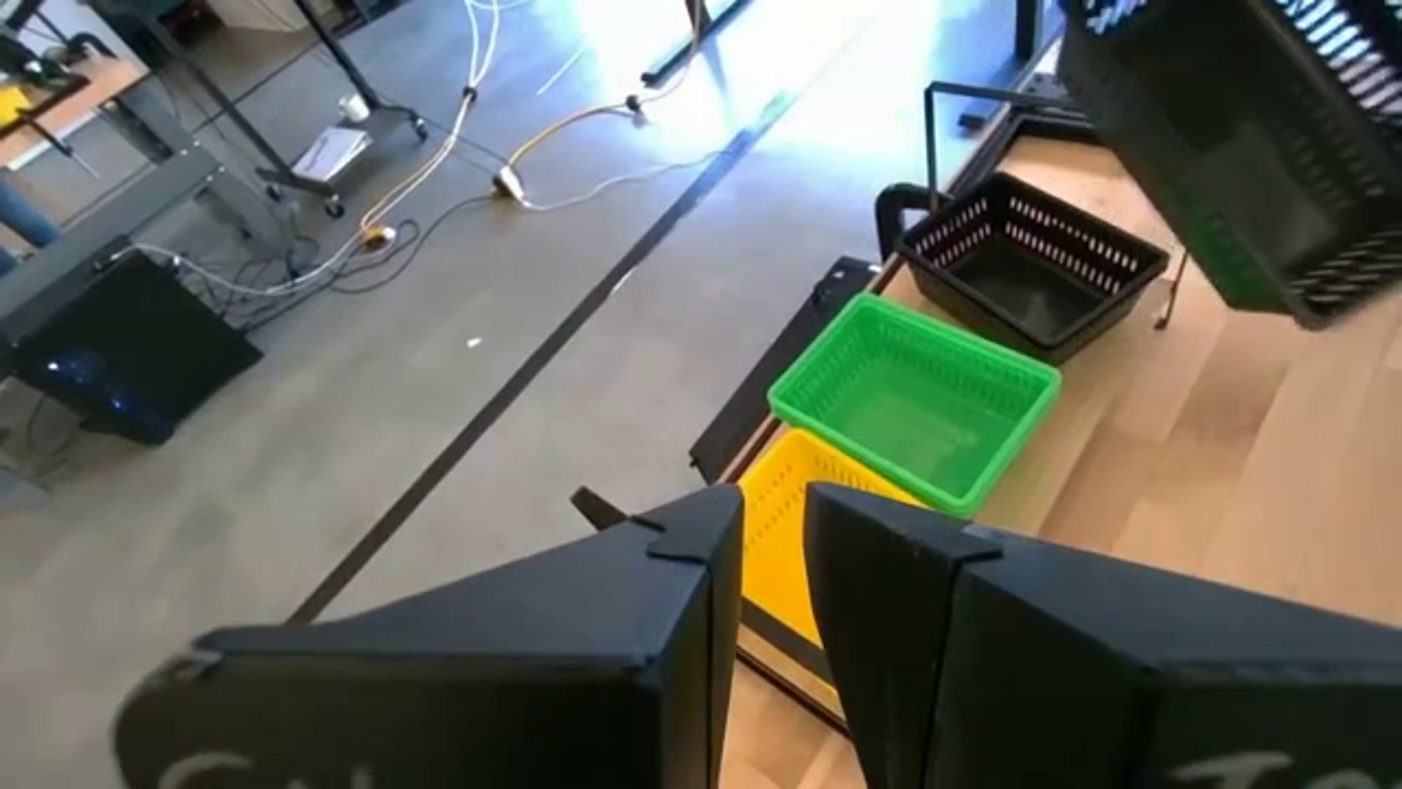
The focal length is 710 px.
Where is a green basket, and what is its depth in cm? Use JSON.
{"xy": [916, 395], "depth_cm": 53.2}
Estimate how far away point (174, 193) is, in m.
2.16
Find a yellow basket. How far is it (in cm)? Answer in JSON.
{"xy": [800, 461], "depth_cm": 49.7}
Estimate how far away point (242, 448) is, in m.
2.06
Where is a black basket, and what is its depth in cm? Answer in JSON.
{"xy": [1039, 272], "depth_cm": 58.1}
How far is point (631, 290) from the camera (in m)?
2.02
